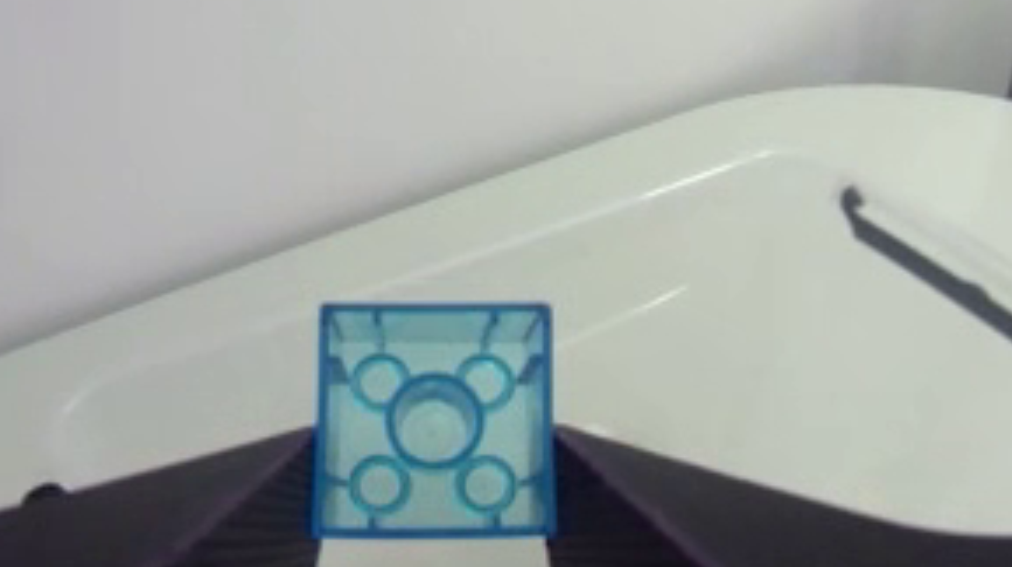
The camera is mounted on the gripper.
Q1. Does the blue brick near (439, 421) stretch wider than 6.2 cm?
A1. no

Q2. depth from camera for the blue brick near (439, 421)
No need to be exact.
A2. around 0.10 m

